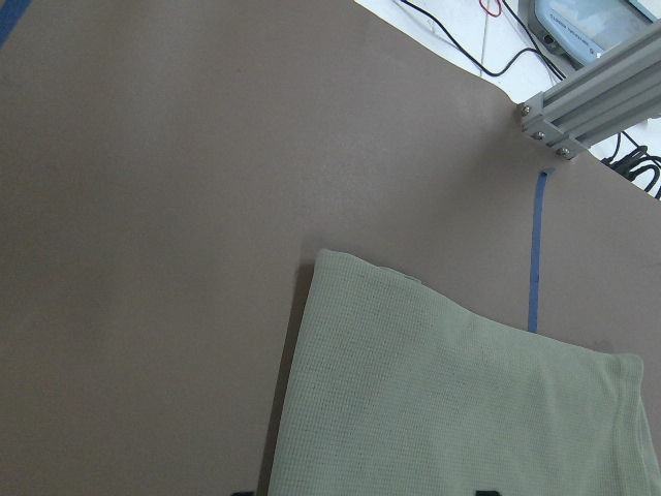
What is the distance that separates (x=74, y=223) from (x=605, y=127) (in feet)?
1.35

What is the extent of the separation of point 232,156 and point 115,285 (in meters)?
0.10

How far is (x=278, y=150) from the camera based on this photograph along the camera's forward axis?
1.024ft

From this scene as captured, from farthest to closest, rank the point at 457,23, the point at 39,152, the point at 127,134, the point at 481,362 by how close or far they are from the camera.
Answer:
the point at 457,23, the point at 481,362, the point at 127,134, the point at 39,152

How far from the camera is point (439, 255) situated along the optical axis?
35.5 centimetres

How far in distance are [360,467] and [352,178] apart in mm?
185

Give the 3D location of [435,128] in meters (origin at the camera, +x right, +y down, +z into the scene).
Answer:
(0.084, -0.099, 0.388)

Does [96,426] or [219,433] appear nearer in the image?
[96,426]

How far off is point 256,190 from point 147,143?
0.07 m

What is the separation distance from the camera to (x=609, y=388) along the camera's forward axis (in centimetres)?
40.2

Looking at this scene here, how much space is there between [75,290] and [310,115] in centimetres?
18.6

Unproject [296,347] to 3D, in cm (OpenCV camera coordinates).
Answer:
(-2.0, 5.6, 27.8)

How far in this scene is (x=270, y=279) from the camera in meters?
0.28

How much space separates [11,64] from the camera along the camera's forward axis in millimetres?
249

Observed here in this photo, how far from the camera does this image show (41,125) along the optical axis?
0.814 feet

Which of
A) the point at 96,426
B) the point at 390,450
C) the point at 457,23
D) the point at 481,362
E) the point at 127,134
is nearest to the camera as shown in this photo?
the point at 96,426

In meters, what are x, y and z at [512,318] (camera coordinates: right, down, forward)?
(0.141, 0.053, 0.373)

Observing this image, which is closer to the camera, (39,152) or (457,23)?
(39,152)

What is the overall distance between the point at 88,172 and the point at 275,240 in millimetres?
108

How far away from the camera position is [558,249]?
42.2 cm

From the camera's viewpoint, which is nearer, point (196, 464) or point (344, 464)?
point (196, 464)

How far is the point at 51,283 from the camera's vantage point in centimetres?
23.1

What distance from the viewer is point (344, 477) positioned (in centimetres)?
27.0
